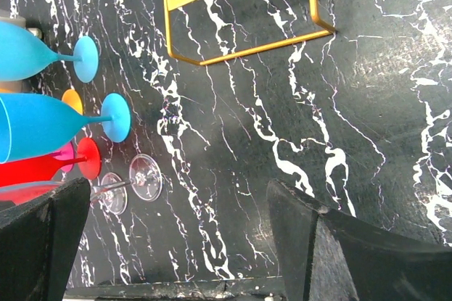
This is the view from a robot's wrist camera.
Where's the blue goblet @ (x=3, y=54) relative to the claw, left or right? Left.
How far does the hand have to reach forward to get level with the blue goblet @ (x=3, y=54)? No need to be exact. 0.26 meters.
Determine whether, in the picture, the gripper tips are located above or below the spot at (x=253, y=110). Below.
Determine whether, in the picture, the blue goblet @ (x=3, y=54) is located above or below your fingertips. Above.
